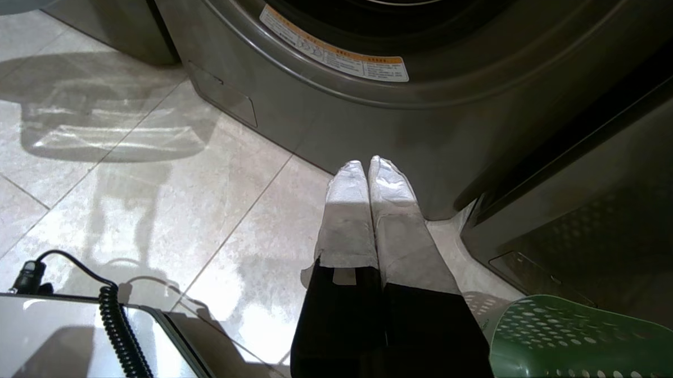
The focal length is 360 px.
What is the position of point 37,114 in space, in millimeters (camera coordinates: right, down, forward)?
(-686, -171, 812)

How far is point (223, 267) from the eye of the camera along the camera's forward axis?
716mm

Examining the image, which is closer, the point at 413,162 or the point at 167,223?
the point at 413,162

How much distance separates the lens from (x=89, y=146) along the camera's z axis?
793 millimetres

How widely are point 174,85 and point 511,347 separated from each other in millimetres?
927

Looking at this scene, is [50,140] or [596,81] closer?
[596,81]

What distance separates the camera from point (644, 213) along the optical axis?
401mm

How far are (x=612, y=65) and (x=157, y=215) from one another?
77.3cm

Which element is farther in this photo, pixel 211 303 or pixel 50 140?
pixel 50 140

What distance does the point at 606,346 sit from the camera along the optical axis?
1.712 feet

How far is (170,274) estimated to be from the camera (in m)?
0.703

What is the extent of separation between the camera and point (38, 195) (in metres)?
0.742

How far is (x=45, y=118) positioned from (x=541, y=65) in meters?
0.980

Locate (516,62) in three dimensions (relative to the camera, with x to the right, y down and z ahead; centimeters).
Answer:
(18.9, -13.4, 37.9)

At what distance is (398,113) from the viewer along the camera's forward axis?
0.511 metres

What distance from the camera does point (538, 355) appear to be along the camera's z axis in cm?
65.7

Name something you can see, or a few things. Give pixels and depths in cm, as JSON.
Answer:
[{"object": "basket", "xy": [559, 341], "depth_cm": 58.9}]

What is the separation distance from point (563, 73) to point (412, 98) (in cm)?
18.1
